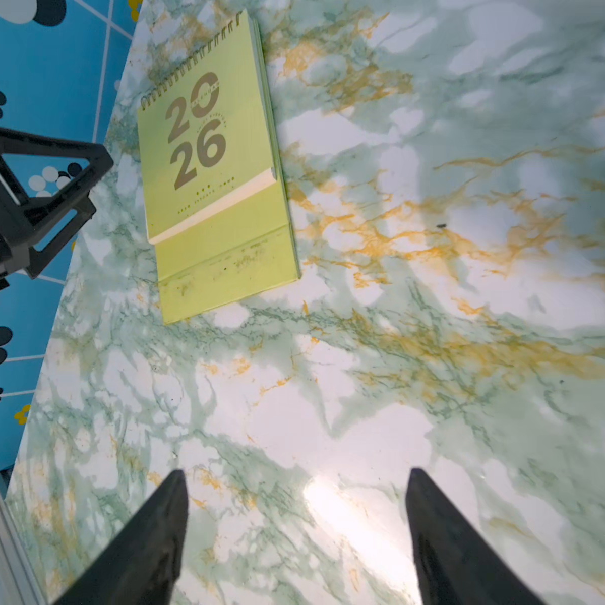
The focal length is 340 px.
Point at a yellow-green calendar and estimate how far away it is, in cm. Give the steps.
Position in the image: (216, 204)
Opposite edges: (190, 56), (231, 301)
Apparent size = √((231 − 190)² + (301 − 56)²) = 248 px
Actual size ≈ 22.1 cm
Depth = focal length × actual size / apparent size = 340 × 22.1 / 248 = 30.3 cm
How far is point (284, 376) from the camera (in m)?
0.240
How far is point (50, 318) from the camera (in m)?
0.481
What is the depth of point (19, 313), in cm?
45.2
